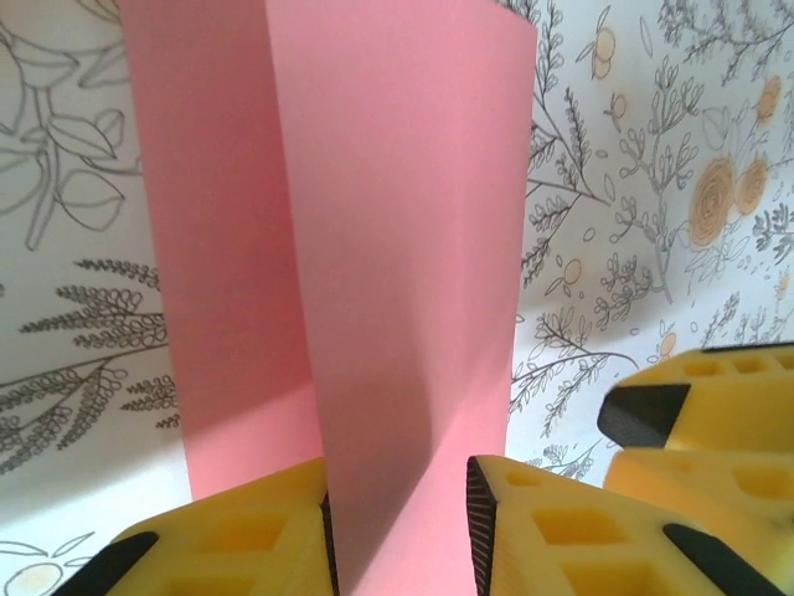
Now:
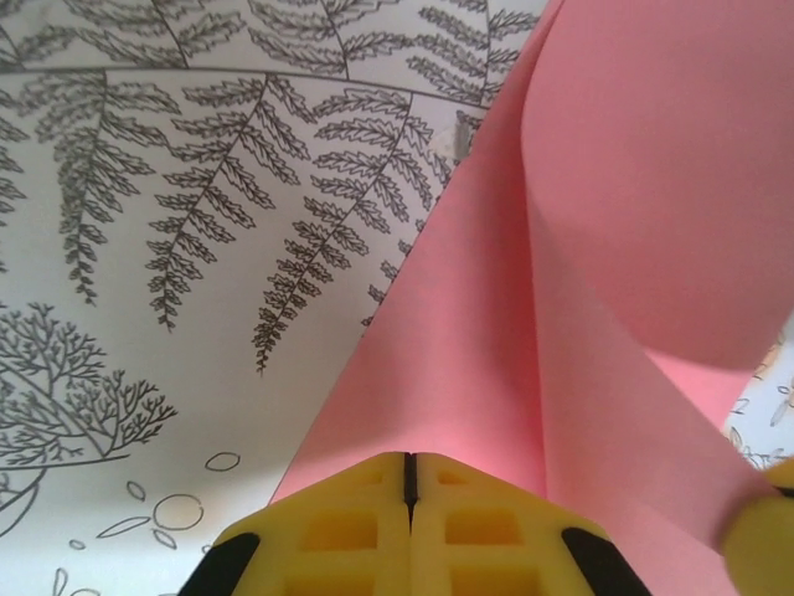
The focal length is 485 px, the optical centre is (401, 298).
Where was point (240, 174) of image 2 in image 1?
out of view
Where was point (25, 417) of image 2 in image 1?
out of view
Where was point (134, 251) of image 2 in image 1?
out of view
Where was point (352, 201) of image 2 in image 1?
out of view
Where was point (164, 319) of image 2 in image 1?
out of view
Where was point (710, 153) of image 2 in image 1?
out of view
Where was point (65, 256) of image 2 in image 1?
out of view
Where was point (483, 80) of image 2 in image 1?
out of view
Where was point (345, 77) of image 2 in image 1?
out of view
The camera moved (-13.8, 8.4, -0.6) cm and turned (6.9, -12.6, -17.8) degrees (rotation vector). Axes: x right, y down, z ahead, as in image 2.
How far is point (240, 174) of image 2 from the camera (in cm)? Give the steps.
Same point in image 1: out of view, so can't triangulate
Depth: about 8.0 cm
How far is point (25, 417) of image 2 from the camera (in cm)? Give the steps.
Same point in image 1: out of view, so can't triangulate
Depth: about 8.2 cm
